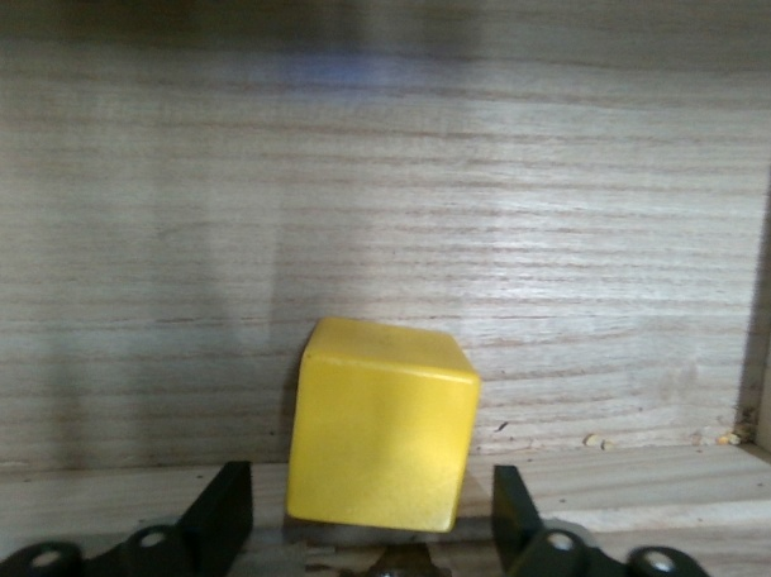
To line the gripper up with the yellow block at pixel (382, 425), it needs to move 4 millimeters to the right.
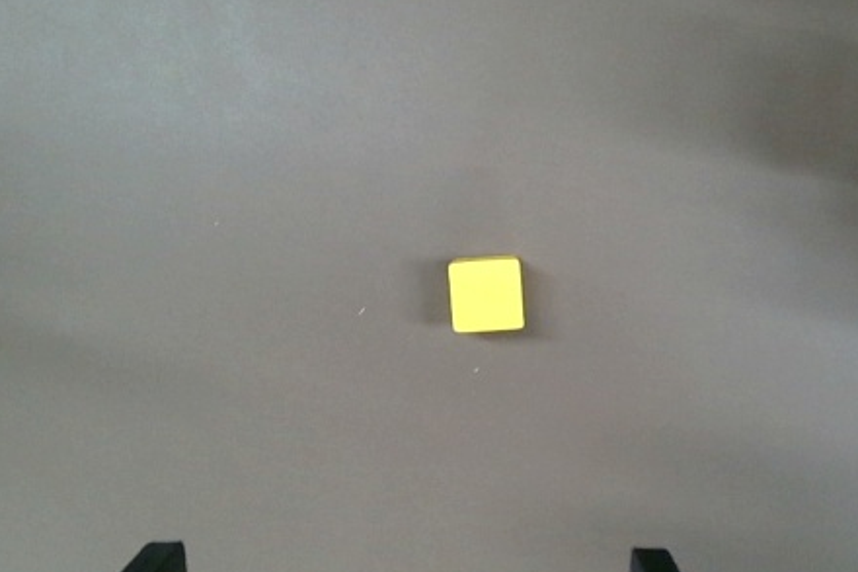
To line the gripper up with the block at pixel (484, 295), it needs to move 28 millimeters to the right.
